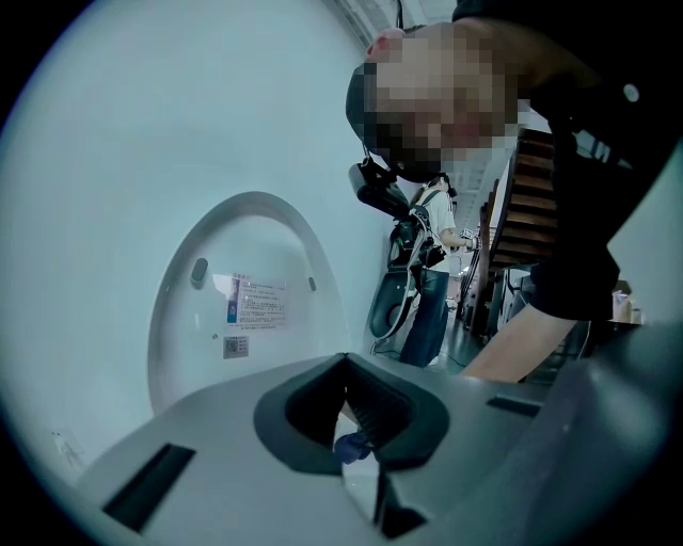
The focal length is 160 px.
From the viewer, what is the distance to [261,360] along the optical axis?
27.8cm

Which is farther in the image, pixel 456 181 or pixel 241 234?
pixel 456 181

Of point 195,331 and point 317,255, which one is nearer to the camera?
point 195,331

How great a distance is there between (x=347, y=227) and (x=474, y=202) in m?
2.986

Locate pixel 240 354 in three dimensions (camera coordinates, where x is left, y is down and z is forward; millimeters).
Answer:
(179, 144, 244)

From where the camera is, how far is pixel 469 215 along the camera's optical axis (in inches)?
103.81

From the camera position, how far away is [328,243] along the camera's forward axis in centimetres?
53.7

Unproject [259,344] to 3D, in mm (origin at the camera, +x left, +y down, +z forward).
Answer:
(157, 138, 280)

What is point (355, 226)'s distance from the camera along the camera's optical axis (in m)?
0.713

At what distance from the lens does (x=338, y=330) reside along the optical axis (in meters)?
0.414

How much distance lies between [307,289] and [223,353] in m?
0.234

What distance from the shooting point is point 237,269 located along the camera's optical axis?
0.856 ft

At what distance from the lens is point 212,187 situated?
0.727 feet

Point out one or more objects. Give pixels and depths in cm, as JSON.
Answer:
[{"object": "label", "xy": [258, 304], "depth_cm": 29.1}]

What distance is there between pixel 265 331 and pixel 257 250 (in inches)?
6.42

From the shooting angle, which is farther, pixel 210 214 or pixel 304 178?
pixel 304 178

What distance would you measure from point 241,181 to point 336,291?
33.5cm

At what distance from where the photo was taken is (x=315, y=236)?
1.301 feet
